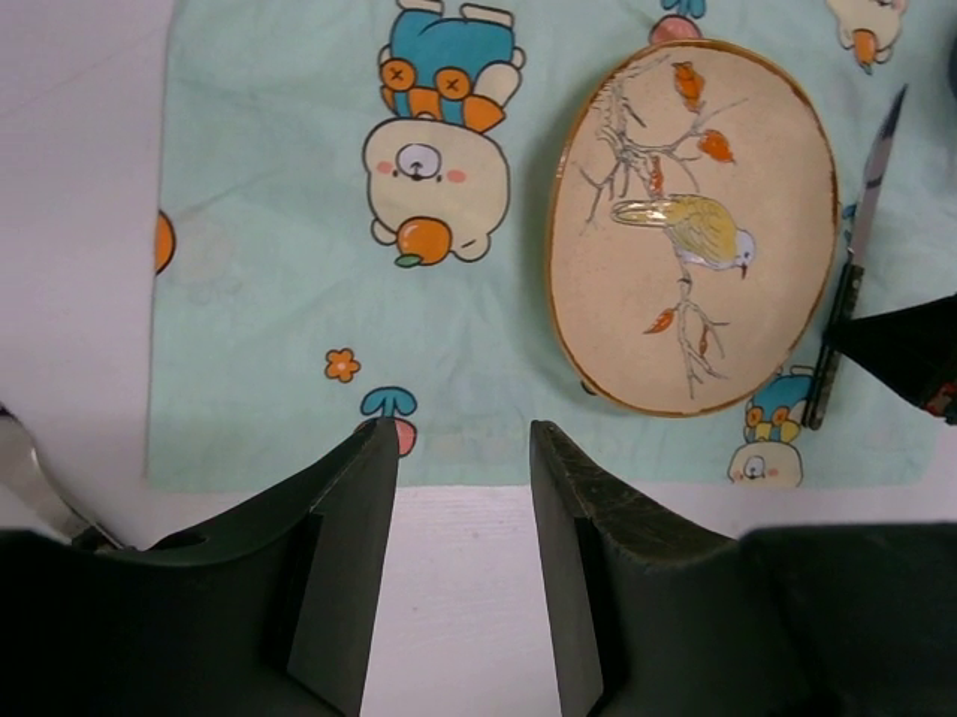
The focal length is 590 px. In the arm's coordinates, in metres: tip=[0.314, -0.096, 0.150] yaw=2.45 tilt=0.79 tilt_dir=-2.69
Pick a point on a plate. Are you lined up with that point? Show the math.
Plate: at (693, 235)
Going straight down, the gripper lands at: (357, 352)
Error right in the image ≈ 0.189 m
Error up in the image ≈ 0.056 m
Image right, in the arm's axes = (cos(yaw), sin(yaw)) = (cos(2.45), sin(2.45)) = (-0.770, 0.638)
Image up, in the arm's axes = (-sin(yaw), cos(yaw)) = (-0.638, -0.770)
Move = error right * image right + error up * image up = 0.189 * (-0.770, 0.638) + 0.056 * (-0.638, -0.770) = (-0.181, 0.077) m
Goal = tip + move = (0.314, -0.096) + (-0.181, 0.077) = (0.133, -0.019) m
Length of the move = sqrt((-0.181)^2 + 0.077^2) = 0.197 m
Lined up (within 0.02 m)? 0.197 >= 0.02, so no
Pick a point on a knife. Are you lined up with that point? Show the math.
Knife: at (853, 275)
Going straight down, the gripper lands at: (357, 352)
Error right in the image ≈ 0.332 m
Error up in the image ≈ 0.031 m
Image right, in the arm's axes = (cos(yaw), sin(yaw)) = (cos(2.45), sin(2.45)) = (-0.770, 0.638)
Image up, in the arm's axes = (-sin(yaw), cos(yaw)) = (-0.638, -0.770)
Move = error right * image right + error up * image up = 0.332 * (-0.770, 0.638) + 0.031 * (-0.638, -0.770) = (-0.275, 0.188) m
Goal = tip + move = (0.314, -0.096) + (-0.275, 0.188) = (0.039, 0.092) m
Length of the move = sqrt((-0.275)^2 + 0.188^2) = 0.333 m
Lined up (within 0.02 m)? 0.333 >= 0.02, so no
